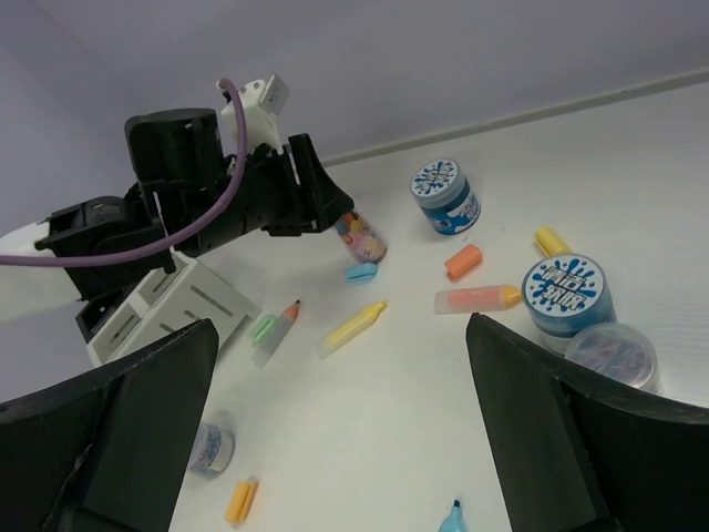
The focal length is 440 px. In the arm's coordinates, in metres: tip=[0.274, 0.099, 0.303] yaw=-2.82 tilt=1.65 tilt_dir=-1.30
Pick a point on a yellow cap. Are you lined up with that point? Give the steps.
Yellow cap: pixel (547, 238)
Spot straight below the gripper: (547, 526)
Gap right in the image ≈ 0.083 m
Gap up in the image ≈ 0.239 m
Image right, in the arm's axes = (cos(yaw), sin(yaw)) = (cos(-2.82), sin(-2.82)) = (-0.949, -0.316)
Image up, in the arm's axes = (-sin(yaw), cos(yaw)) = (0.316, -0.949)
Move = gap right · image right + gap up · image up = 0.083 · (-0.949, -0.316) + 0.239 · (0.316, -0.949) = (-0.003, -0.253) m
Goal = tip + move = (0.274, 0.099) + (-0.003, -0.253) = (0.271, -0.154) m
Length of the move = √((-0.003)² + (-0.253)²) = 0.253 m
Lined up (within 0.02 m)? 0.253 ≥ 0.02, so no
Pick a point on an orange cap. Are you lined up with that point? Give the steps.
Orange cap: pixel (469, 257)
Spot straight below the gripper: (547, 526)
Gap right in the image ≈ 0.002 m
Gap up in the image ≈ 0.259 m
Image right, in the arm's axes = (cos(yaw), sin(yaw)) = (cos(-2.82), sin(-2.82)) = (-0.949, -0.316)
Image up, in the arm's axes = (-sin(yaw), cos(yaw)) = (0.316, -0.949)
Move = gap right · image right + gap up · image up = 0.002 · (-0.949, -0.316) + 0.259 · (0.316, -0.949) = (0.080, -0.246) m
Goal = tip + move = (0.274, 0.099) + (0.080, -0.246) = (0.354, -0.147) m
Length of the move = √(0.080² + (-0.246)²) = 0.259 m
Lined up (within 0.02 m)? 0.259 ≥ 0.02, so no
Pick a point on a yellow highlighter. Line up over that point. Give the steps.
Yellow highlighter: pixel (343, 333)
Spot straight below the gripper: (547, 526)
Gap right in the image ≈ -0.166 m
Gap up in the image ≈ 0.228 m
Image right, in the arm's axes = (cos(yaw), sin(yaw)) = (cos(-2.82), sin(-2.82)) = (-0.949, -0.316)
Image up, in the arm's axes = (-sin(yaw), cos(yaw)) = (0.316, -0.949)
Move = gap right · image right + gap up · image up = -0.166 · (-0.949, -0.316) + 0.228 · (0.316, -0.949) = (0.230, -0.164) m
Goal = tip + move = (0.274, 0.099) + (0.230, -0.164) = (0.504, -0.065) m
Length of the move = √(0.230² + (-0.164)²) = 0.282 m
Lined up already (within 0.02 m)? 0.282 ≥ 0.02, so no
